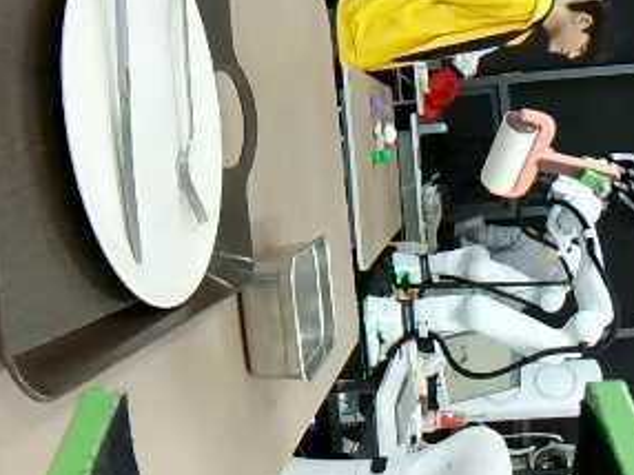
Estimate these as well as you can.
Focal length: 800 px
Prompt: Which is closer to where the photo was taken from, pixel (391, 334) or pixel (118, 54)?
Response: Pixel (118, 54)

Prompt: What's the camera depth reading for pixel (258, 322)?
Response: 73.6cm

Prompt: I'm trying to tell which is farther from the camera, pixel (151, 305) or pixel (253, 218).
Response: Pixel (253, 218)

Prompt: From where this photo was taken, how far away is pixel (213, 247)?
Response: 64.4cm

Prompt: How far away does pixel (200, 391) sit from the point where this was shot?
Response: 62.7cm

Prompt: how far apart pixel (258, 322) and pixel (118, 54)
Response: 32.9cm

